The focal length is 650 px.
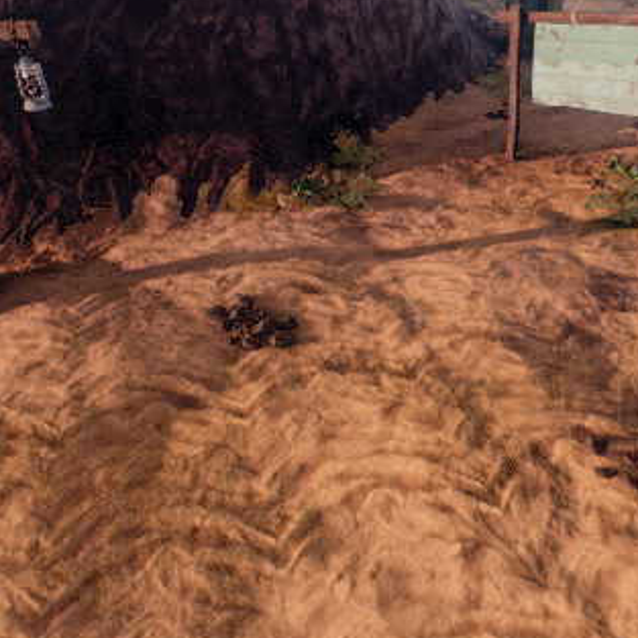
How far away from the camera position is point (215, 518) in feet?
14.4

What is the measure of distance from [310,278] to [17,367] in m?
2.94

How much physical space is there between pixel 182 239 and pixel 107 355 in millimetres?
2484

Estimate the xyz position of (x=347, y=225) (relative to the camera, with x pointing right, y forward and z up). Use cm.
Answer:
(36, 819, 122)

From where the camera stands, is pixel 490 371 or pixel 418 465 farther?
pixel 490 371

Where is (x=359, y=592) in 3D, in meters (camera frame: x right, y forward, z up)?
(0.23, 3.87, -1.53)

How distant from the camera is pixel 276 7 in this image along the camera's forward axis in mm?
10586

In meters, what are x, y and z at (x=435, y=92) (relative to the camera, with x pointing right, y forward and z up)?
(2.41, 13.12, 4.72)

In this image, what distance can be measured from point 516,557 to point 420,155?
7.43 meters

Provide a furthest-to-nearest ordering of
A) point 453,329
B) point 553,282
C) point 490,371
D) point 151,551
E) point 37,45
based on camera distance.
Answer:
point 37,45 → point 553,282 → point 453,329 → point 490,371 → point 151,551

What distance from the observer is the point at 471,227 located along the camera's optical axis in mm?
8083

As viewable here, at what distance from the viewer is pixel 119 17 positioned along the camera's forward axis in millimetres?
9147

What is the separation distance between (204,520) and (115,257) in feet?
13.6

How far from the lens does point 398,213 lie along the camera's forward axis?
860 cm

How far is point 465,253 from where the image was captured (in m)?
7.47

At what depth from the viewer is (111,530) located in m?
4.42

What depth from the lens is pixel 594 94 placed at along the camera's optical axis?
8.70 meters

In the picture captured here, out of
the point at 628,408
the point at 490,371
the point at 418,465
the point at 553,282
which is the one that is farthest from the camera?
the point at 553,282

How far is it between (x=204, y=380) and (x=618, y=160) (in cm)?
650

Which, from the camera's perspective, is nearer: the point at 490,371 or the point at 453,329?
the point at 490,371

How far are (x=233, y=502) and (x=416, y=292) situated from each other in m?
3.15

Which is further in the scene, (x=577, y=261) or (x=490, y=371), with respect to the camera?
(x=577, y=261)

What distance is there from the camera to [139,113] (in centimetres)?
902
